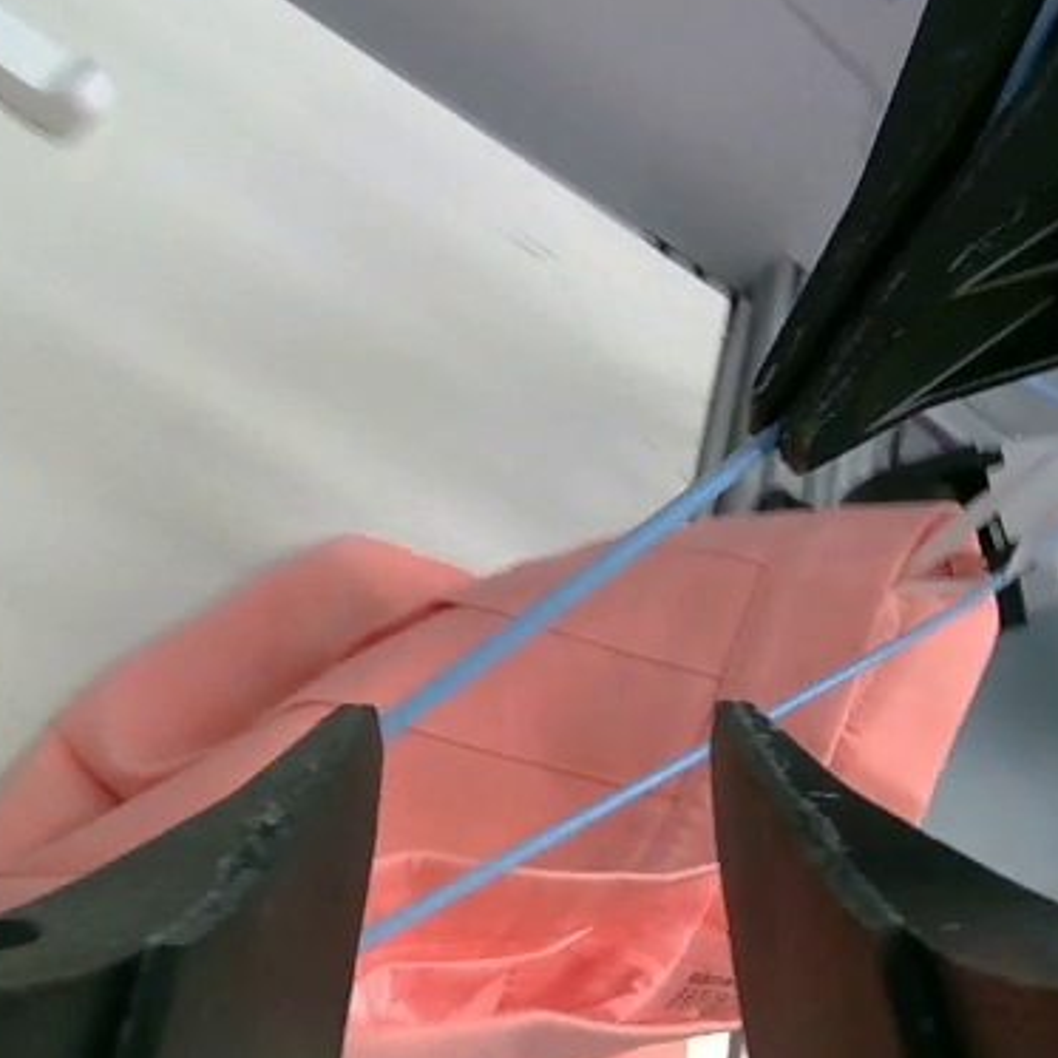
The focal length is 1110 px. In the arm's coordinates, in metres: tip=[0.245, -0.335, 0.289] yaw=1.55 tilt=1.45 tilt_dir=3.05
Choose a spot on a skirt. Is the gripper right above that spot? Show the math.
Skirt: pixel (211, 719)
Where the gripper would land: (141, 1045)
Gap right in the image ≈ 0.001 m
Gap up in the image ≈ 0.109 m
Image right, in the arm's axes = (cos(yaw), sin(yaw)) = (cos(1.55), sin(1.55)) = (0.021, 1.000)
Image up, in the arm's axes = (-sin(yaw), cos(yaw)) = (-1.000, 0.021)
Move = gap right × image right + gap up × image up = 0.001 × (0.021, 1.000) + 0.109 × (-1.000, 0.021) = (-0.109, 0.003) m
Target = tip + move = (0.245, -0.335) + (-0.109, 0.003) = (0.136, -0.332) m
Length of the move = √((-0.109)² + 0.003²) = 0.109 m
Lined up (within 0.02 m)? 0.109 ≥ 0.02, so no
